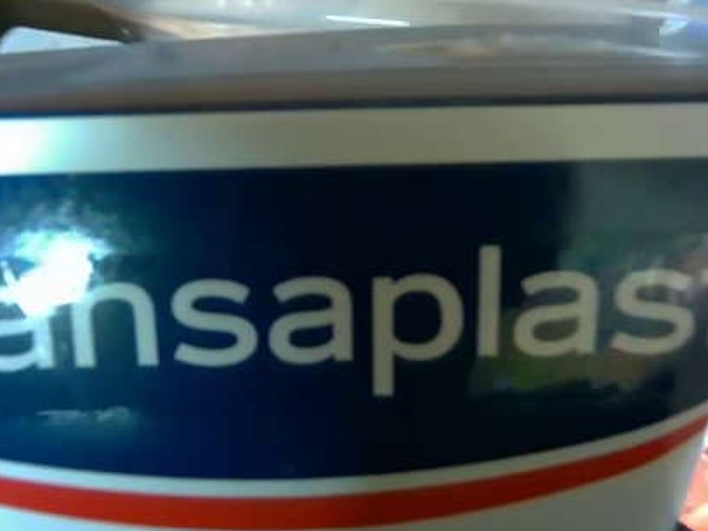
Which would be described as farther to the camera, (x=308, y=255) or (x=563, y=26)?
(x=563, y=26)

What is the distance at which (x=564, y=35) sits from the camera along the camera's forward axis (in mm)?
171

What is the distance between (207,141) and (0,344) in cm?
2.5

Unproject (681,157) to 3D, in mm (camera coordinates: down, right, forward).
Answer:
(-9, 28, 49)

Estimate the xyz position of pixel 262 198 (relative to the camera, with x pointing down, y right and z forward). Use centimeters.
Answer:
(-0.5, -0.7, 4.5)

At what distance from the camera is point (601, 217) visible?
49mm

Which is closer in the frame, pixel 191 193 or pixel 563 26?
pixel 191 193

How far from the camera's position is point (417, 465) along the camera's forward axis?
2.04 inches

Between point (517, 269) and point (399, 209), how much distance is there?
12 millimetres

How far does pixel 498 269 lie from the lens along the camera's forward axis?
0.159 ft

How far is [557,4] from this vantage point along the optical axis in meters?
0.17

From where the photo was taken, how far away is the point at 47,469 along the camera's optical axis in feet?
0.16

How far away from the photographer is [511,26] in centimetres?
17.3

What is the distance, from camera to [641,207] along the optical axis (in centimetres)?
5.0

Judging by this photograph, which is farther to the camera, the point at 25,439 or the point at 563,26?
the point at 563,26

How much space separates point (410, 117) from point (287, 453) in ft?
0.10

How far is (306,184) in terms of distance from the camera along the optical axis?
45 millimetres

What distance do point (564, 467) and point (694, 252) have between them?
23mm

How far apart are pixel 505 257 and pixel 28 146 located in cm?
4.0

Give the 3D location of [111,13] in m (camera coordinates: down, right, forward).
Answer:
(-0.091, -0.087, 0.195)

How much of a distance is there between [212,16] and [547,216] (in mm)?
178
